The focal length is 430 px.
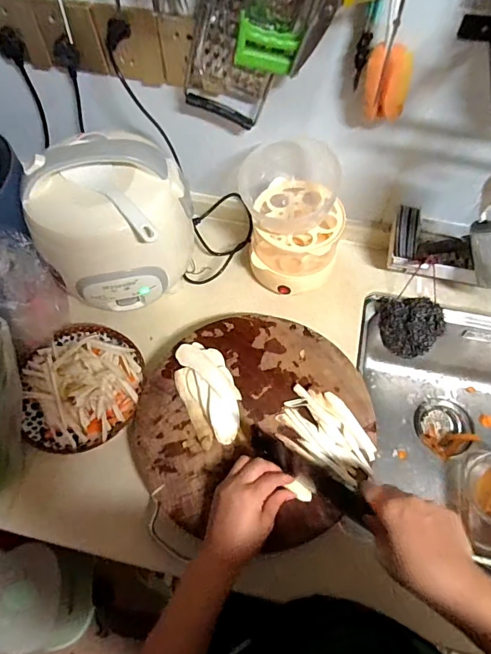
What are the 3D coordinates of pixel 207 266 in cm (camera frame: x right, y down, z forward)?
(-6.7, -10.7, 76.0)

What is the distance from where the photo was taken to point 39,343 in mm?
634

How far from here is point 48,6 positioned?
0.564m

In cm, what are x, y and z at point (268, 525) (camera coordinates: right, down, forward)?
(2.7, 22.8, 49.5)

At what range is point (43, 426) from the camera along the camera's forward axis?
2.026 ft

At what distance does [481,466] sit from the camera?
750mm

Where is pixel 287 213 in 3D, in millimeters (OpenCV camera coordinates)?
(64, -176, 662)

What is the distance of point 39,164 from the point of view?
1.822 ft

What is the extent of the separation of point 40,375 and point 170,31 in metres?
0.493

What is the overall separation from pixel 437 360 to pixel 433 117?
47.0 cm

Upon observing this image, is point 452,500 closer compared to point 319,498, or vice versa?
point 319,498

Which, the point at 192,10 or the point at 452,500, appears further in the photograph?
the point at 452,500

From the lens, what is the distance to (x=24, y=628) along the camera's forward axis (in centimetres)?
106.0

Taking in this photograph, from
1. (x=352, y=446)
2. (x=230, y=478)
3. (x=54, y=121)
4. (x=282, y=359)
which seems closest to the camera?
(x=230, y=478)

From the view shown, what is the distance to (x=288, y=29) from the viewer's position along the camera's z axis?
50.5cm

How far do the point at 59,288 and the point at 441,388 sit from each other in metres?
0.728

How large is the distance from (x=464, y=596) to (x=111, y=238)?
58.0 cm

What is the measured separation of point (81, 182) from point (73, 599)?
1085mm

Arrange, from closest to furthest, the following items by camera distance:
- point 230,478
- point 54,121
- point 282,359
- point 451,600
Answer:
point 451,600 → point 230,478 → point 282,359 → point 54,121

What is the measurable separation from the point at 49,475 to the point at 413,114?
2.271 feet

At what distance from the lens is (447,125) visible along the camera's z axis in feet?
1.841

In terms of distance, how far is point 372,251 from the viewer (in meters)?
0.763

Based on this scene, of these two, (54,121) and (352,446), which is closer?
(352,446)
